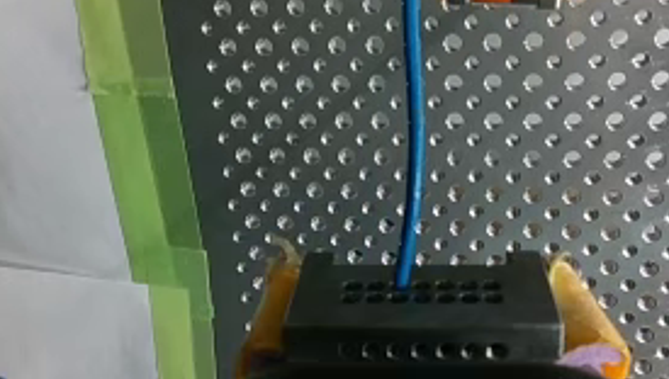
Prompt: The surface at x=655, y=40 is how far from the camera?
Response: 33.3 centimeters

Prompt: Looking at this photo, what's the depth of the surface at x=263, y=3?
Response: 38.2 centimeters

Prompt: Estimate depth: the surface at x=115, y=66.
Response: 41.9 centimeters

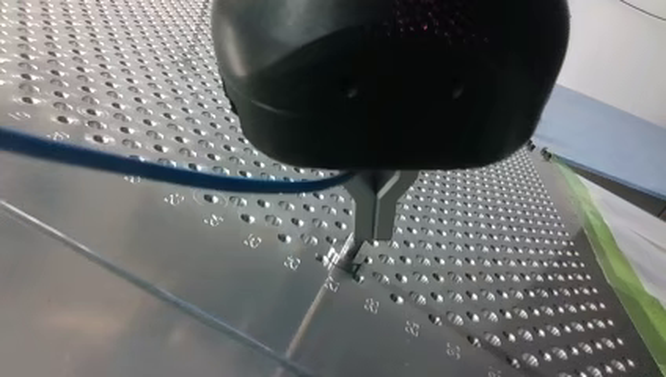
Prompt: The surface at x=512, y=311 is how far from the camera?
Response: 26.2 centimeters

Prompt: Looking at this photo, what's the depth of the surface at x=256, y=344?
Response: 16.2 centimeters

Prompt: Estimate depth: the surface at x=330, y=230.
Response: 25.1 centimeters

